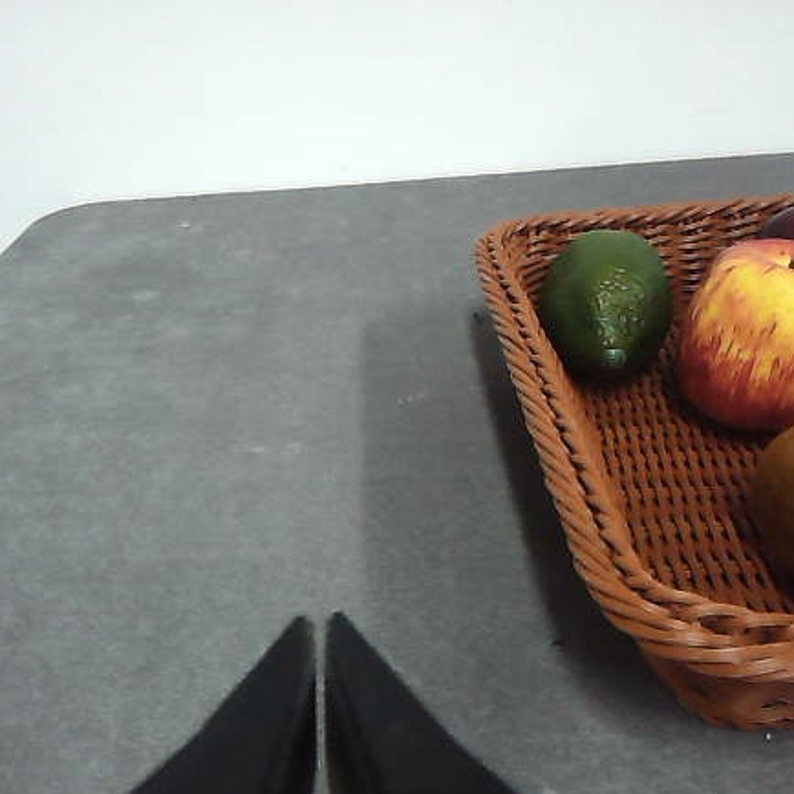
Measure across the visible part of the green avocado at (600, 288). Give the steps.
Physical size ≈ 6.9 cm
Edges: (577, 237), (639, 372)
Size in pixels = sqrt((639 - 577)^2 + (372 - 237)^2) = 149 px
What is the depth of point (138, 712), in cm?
25.7
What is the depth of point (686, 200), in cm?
60.8
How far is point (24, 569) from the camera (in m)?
0.32
